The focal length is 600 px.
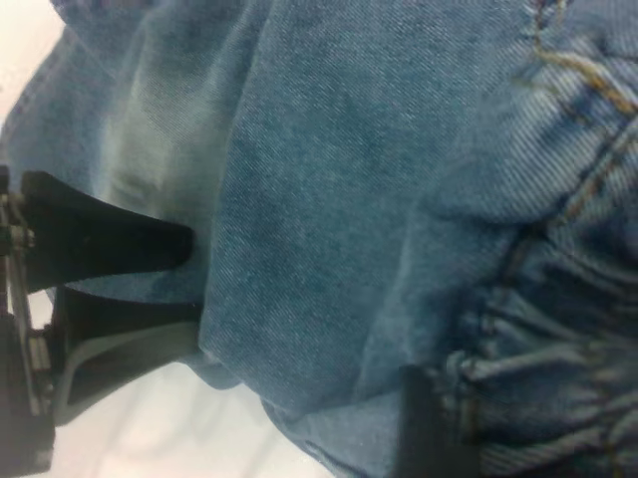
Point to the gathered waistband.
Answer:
(558,350)

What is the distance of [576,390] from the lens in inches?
4.85
